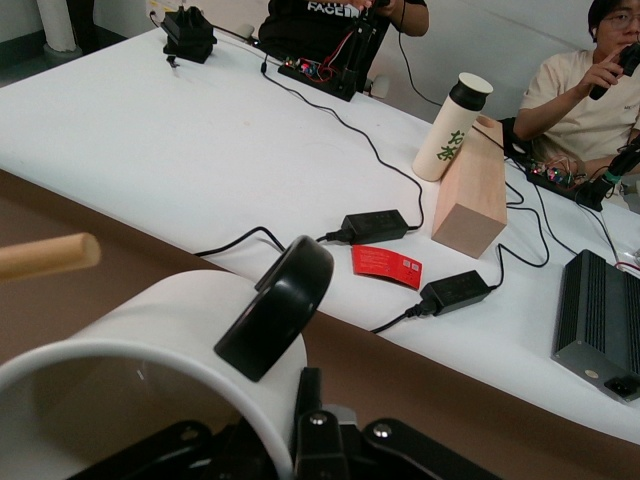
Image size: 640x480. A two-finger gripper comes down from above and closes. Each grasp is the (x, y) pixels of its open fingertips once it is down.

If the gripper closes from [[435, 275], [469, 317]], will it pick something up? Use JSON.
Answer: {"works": true}

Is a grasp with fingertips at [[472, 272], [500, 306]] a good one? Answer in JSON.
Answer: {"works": false, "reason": "slips"}

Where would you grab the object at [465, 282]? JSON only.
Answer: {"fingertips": [[435, 275], [466, 318]]}

